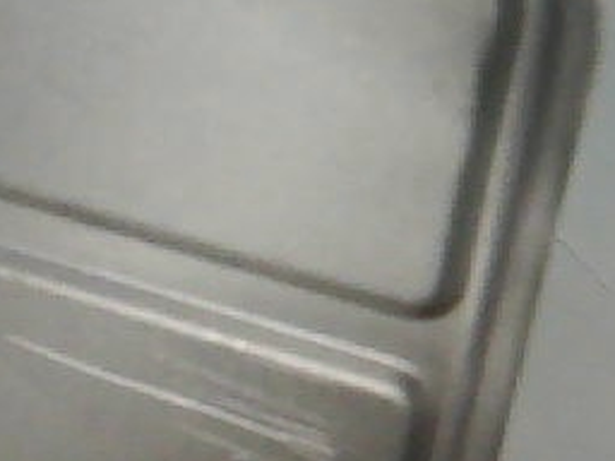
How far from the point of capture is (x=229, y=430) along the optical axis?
12.1 cm

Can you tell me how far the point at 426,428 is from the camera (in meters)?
0.114

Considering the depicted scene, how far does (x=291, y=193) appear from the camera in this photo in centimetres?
11.5

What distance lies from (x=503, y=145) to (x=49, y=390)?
5.5cm

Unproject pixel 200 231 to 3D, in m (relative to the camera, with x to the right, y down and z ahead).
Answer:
(-0.011, 0.000, 0.120)

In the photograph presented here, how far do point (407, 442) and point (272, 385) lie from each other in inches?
0.59

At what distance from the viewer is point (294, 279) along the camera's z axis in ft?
0.385

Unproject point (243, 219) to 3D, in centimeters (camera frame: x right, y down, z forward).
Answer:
(-0.6, -0.1, 11.8)

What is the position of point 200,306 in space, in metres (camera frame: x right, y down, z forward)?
(-0.011, 0.008, 0.121)

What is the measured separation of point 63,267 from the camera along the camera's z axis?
12.5 cm

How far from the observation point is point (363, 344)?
0.381 ft

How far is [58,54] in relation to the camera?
11.9cm

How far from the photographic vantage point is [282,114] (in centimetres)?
11.3

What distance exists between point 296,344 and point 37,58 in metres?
0.037

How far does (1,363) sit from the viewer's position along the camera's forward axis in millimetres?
129

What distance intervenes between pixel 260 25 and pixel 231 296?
0.027 metres
